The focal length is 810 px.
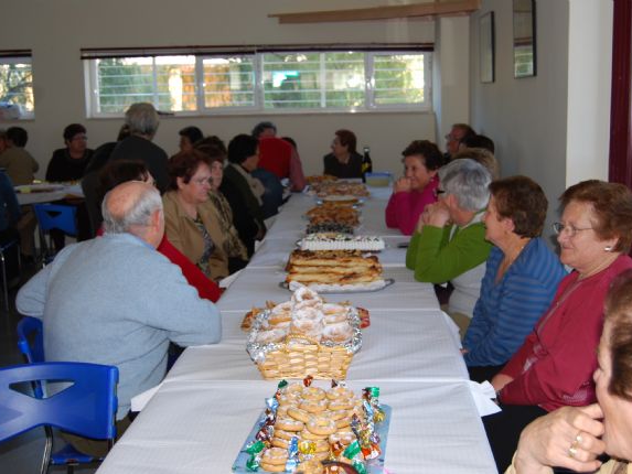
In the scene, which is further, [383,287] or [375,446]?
[383,287]

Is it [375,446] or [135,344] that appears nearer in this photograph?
[375,446]

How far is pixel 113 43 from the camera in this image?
30.2 feet

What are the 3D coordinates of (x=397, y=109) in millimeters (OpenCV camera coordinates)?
(940, -1467, 9381)

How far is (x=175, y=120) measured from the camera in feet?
30.8

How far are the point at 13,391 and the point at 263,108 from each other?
754 centimetres

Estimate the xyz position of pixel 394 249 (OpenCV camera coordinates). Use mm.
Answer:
(396, 64, 4120)

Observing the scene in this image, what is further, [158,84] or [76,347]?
[158,84]

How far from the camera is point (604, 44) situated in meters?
3.99

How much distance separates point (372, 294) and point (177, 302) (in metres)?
1.00

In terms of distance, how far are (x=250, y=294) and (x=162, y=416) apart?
4.15 ft

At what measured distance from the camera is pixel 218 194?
16.6 feet

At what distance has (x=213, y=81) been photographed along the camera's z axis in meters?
9.48

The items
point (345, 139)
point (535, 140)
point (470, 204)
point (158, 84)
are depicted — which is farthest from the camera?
point (158, 84)

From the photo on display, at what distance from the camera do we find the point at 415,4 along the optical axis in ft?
26.2

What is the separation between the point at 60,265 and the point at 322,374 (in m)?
1.00

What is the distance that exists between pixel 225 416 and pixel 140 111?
3538mm

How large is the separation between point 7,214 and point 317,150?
3.98 m

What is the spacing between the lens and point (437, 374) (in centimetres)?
218

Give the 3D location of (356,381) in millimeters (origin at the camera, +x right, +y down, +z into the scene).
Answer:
(106, 377, 2119)

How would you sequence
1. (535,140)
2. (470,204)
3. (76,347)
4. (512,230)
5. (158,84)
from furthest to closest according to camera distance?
(158,84) > (535,140) > (470,204) > (512,230) > (76,347)

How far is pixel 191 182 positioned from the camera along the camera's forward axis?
4.06 m

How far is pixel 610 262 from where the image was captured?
2395mm
